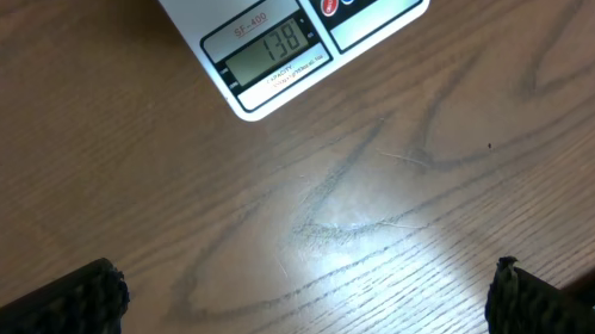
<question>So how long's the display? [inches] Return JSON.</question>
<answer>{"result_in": 2.0}</answer>
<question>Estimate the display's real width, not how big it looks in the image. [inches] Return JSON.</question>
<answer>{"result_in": 0.8}</answer>
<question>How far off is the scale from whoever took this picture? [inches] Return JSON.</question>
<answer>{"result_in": 9.6}</answer>
